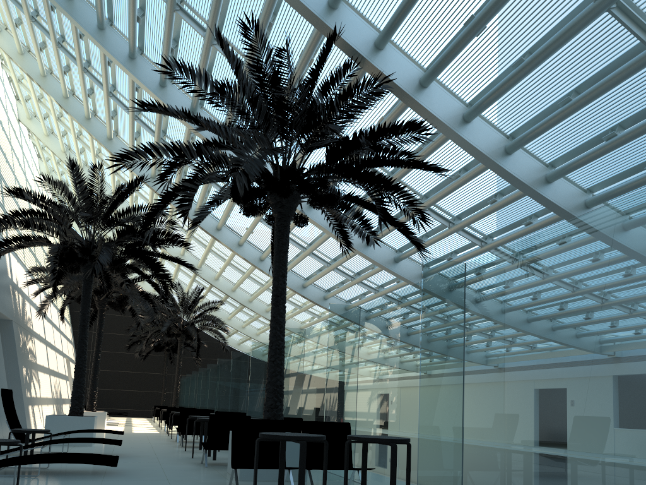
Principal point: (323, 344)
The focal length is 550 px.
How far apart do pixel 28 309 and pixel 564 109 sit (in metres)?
17.7

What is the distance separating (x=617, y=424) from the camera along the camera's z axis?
3.85m

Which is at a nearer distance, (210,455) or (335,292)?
(210,455)

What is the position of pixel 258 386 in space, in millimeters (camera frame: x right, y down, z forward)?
(-1587, 1020, 13628)

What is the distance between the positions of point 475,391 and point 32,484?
5248mm

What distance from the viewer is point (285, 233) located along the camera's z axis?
8.77 m

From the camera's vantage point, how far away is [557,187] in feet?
32.9

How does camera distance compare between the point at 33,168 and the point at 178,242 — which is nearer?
the point at 178,242

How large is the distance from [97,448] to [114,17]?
34.1 feet

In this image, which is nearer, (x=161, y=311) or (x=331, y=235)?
(x=331, y=235)

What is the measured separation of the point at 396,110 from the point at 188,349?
26636mm

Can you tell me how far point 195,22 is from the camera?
11.4 m

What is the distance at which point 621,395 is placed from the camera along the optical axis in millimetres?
3843

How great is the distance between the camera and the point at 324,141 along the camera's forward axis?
8.11 metres

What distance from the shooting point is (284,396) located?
10896 mm

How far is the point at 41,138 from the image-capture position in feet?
79.5

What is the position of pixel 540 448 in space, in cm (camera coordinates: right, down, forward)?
(180, 86, 455)

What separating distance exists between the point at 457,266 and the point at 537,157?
5558 millimetres

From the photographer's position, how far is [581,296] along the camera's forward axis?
14.0 feet

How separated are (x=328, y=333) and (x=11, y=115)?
20532mm

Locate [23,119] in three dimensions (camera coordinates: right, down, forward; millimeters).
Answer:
(-13105, -9881, 24080)

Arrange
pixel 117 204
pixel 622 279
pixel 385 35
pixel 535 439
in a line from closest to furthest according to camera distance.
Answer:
pixel 622 279, pixel 535 439, pixel 385 35, pixel 117 204

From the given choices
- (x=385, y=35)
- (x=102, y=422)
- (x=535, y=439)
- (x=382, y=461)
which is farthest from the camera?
(x=102, y=422)
